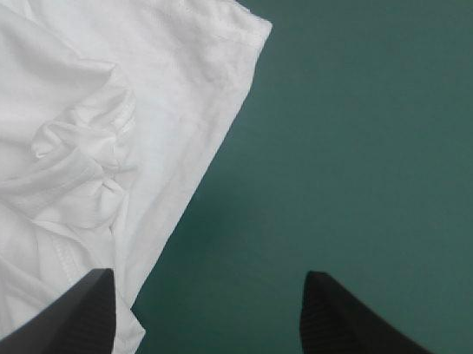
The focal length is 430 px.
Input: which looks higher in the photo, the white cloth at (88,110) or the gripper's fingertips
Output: The white cloth at (88,110)
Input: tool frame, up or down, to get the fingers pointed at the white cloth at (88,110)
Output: Up
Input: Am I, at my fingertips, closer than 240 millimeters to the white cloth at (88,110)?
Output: Yes
